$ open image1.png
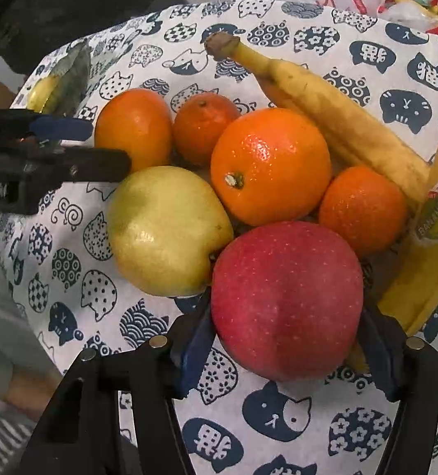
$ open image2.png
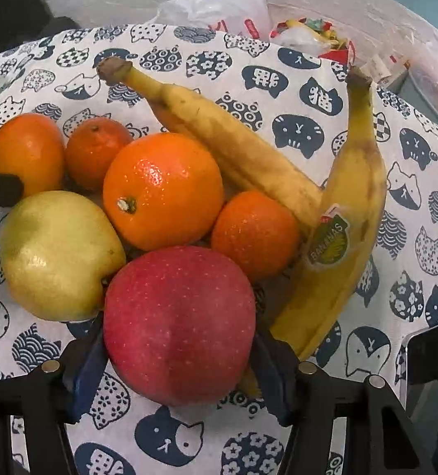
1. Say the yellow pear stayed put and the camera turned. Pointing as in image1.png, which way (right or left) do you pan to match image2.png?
right
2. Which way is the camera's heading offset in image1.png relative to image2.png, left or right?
left
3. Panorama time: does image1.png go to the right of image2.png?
no
